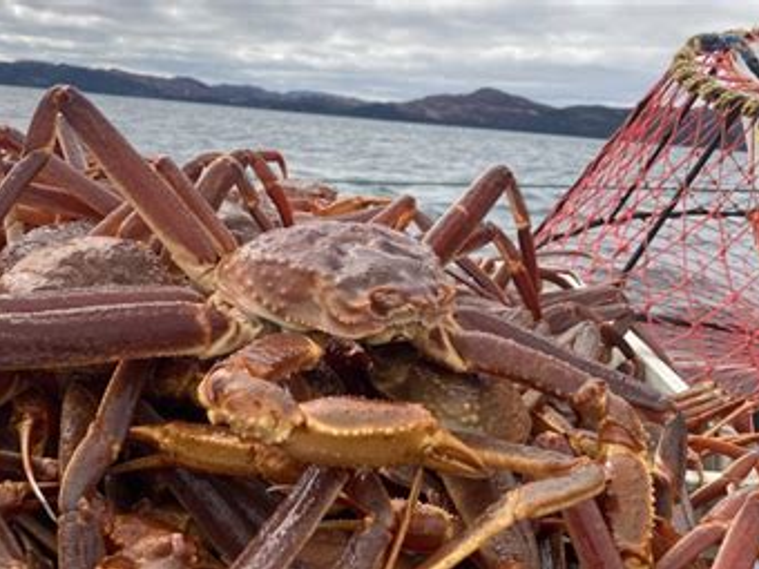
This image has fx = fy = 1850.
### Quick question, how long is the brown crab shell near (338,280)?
about 110mm

